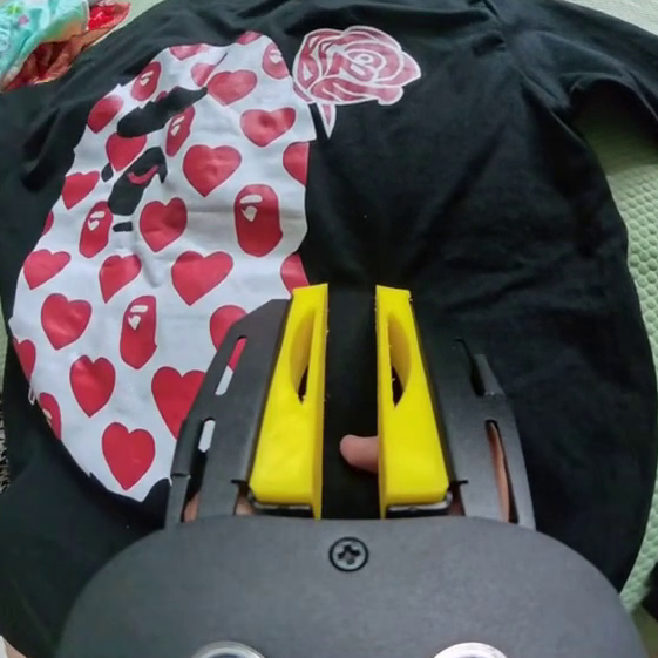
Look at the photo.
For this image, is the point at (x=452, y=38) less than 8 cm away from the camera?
no
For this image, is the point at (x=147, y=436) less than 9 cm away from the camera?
no
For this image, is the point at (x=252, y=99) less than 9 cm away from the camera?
no
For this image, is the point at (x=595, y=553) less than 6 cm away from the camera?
no
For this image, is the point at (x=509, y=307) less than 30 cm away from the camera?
yes
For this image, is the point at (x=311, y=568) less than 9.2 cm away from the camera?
yes
